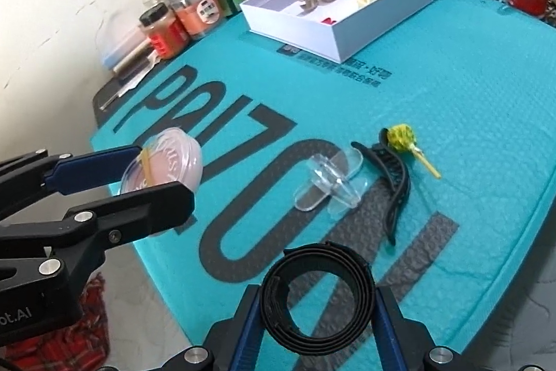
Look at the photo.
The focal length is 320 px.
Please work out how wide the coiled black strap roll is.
1.6 inches

